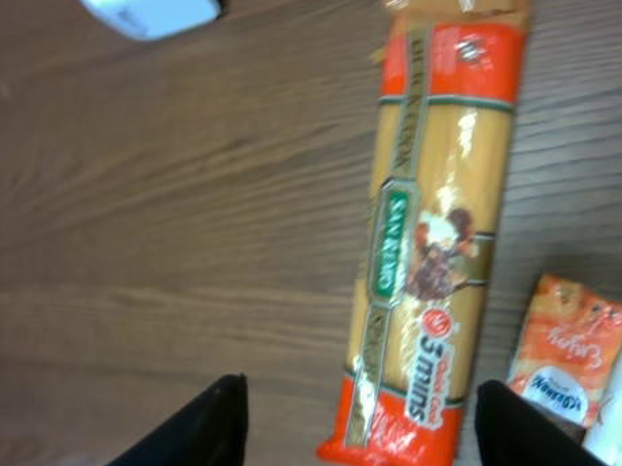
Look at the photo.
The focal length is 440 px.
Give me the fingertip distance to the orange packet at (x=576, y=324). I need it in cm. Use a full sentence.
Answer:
Measured at the fingertips, my distance to the orange packet at (x=576, y=324) is 19.2 cm.
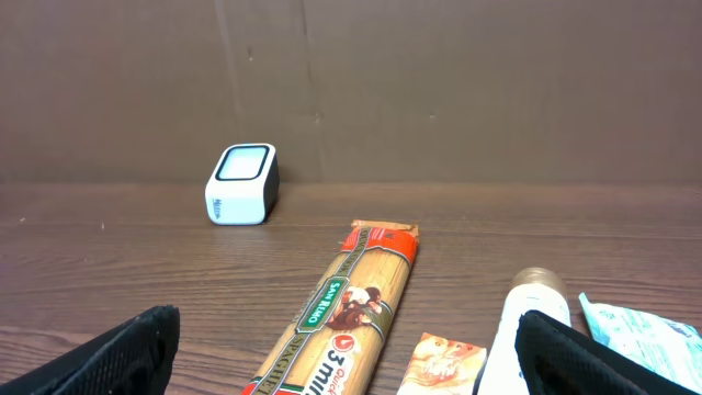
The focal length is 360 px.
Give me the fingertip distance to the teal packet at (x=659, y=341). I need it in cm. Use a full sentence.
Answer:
Measured at the fingertips, my distance to the teal packet at (x=659, y=341) is 30.3 cm.
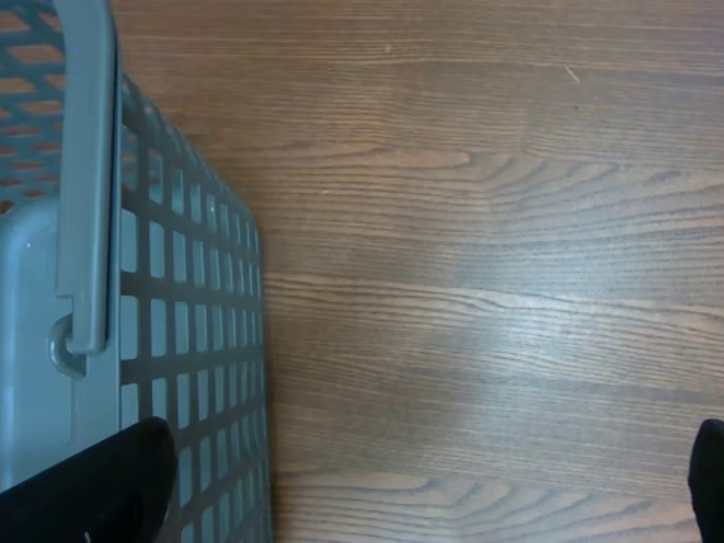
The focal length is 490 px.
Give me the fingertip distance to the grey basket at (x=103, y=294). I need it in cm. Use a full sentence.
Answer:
Measured at the fingertips, my distance to the grey basket is 13.2 cm.
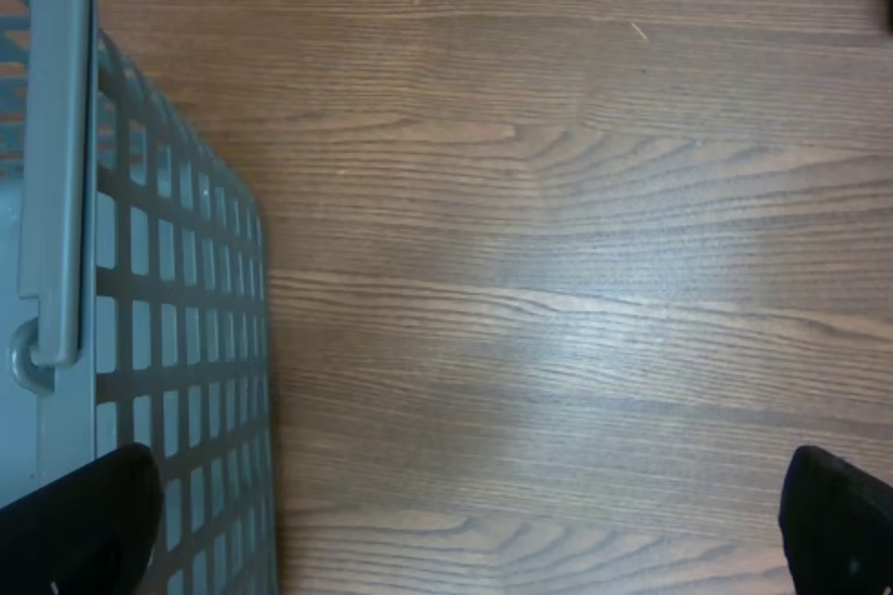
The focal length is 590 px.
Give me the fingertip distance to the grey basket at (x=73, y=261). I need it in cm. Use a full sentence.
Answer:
Measured at the fingertips, my distance to the grey basket is 13.4 cm.
